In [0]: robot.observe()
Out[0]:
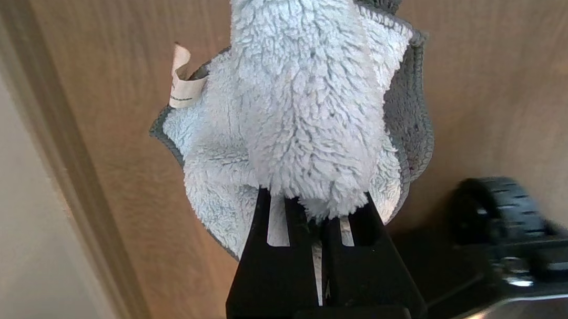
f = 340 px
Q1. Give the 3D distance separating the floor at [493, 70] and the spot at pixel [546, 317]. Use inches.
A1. 11.8 in.

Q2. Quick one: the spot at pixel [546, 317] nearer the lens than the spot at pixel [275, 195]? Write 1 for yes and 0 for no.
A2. 0

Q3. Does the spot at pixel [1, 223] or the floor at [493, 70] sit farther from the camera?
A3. The floor at [493, 70].

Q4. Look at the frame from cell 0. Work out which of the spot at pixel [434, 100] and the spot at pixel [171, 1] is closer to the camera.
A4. The spot at pixel [171, 1].

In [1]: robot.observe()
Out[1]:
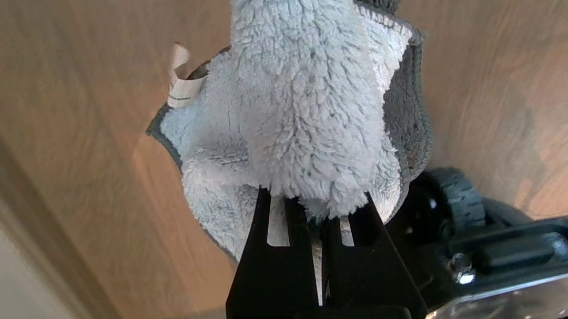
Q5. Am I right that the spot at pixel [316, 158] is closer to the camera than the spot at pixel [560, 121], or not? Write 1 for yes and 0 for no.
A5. 1

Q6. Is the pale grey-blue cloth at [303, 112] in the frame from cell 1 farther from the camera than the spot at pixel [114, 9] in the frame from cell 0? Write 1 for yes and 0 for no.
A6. 0

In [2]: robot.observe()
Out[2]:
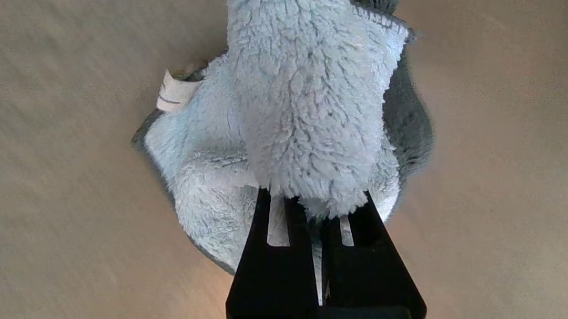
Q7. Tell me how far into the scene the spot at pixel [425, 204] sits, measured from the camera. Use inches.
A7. 8.6 in.

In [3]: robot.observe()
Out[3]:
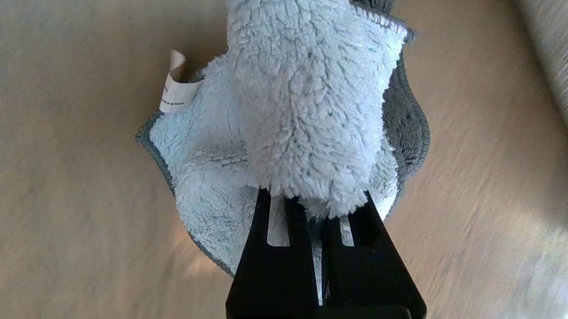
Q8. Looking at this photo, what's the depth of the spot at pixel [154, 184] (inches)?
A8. 7.3 in.

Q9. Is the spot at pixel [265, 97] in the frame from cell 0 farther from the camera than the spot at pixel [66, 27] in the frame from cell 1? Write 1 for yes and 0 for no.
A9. 0

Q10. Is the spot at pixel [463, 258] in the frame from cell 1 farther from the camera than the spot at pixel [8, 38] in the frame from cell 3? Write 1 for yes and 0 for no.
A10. 1

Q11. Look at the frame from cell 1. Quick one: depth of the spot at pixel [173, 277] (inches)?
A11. 22.8 in.

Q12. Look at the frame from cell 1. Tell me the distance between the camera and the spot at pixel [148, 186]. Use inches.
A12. 18.5 in.

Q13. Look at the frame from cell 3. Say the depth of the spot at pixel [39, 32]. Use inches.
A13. 6.0 in.

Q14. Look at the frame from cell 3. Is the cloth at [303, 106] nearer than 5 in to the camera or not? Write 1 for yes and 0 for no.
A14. 1

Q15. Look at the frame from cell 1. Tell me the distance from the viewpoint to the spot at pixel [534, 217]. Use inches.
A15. 26.8 in.

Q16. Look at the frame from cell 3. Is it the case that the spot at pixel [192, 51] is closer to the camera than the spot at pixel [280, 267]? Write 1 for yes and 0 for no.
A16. 0

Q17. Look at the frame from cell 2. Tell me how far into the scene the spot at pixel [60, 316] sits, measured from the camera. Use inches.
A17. 7.5 in.

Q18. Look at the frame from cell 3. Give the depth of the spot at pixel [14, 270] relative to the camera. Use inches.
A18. 6.6 in.

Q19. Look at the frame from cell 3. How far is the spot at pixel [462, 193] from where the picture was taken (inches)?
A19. 11.4 in.

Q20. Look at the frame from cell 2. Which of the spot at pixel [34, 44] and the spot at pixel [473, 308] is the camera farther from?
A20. The spot at pixel [473, 308].

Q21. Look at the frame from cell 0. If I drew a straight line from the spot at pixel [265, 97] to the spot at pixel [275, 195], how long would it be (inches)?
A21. 1.1 in.

